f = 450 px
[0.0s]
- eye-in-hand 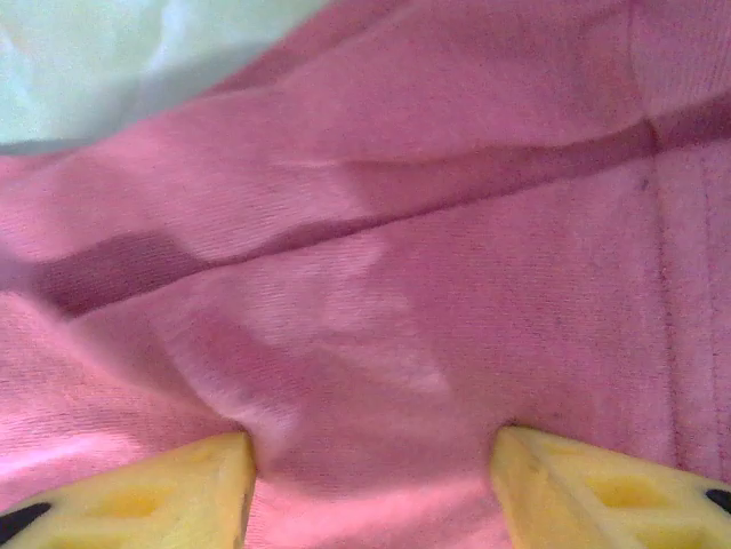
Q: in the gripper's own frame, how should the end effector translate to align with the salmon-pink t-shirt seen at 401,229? 5 millimeters right and 43 millimeters up, roughly.
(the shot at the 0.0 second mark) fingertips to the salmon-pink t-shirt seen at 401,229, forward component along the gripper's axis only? Approx. 14 millimeters.
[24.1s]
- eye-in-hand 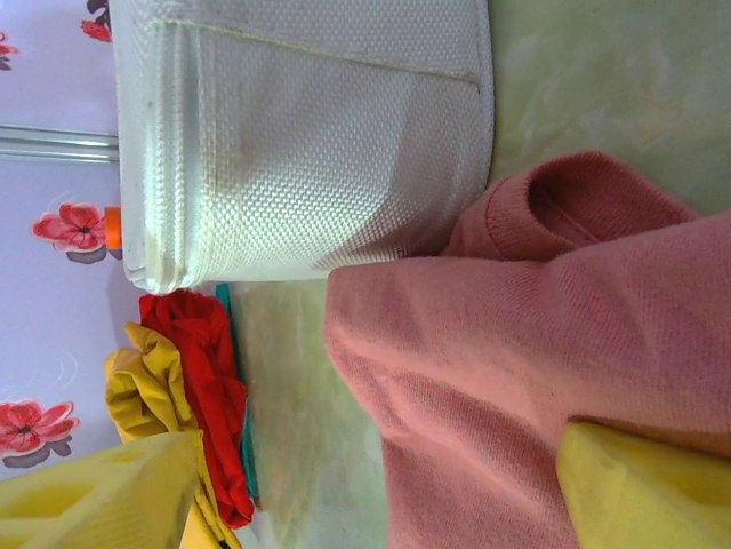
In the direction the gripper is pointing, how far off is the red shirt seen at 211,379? Looks like 246 millimeters.
